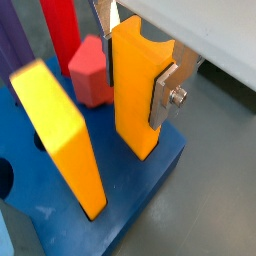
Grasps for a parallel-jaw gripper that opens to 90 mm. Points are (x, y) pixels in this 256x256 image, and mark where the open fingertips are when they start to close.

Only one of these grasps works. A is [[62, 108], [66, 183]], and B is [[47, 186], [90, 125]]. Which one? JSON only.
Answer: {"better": "B", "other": "too_narrow"}

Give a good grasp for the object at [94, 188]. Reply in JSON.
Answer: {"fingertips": [[32, 164], [88, 117]]}

